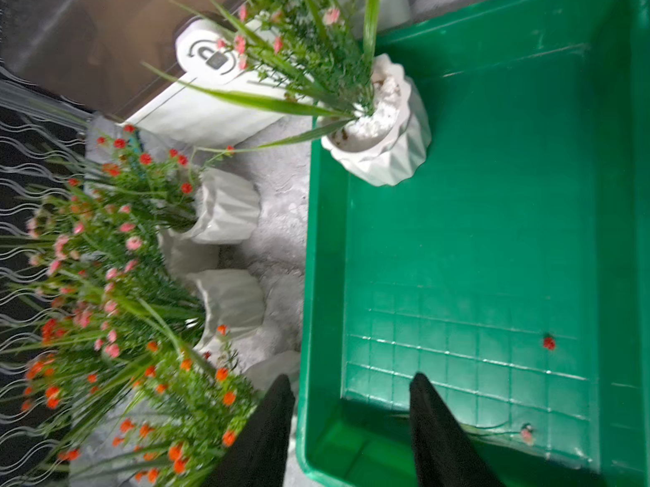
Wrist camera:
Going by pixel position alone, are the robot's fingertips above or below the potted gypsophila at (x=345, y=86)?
In the camera image, the robot's fingertips are below the potted gypsophila at (x=345, y=86).
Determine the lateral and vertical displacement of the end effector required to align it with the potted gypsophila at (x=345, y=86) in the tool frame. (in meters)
It's 0.007 m to the left and 0.086 m up in the gripper's frame.
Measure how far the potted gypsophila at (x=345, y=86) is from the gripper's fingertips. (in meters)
0.188 m from the fingertips.
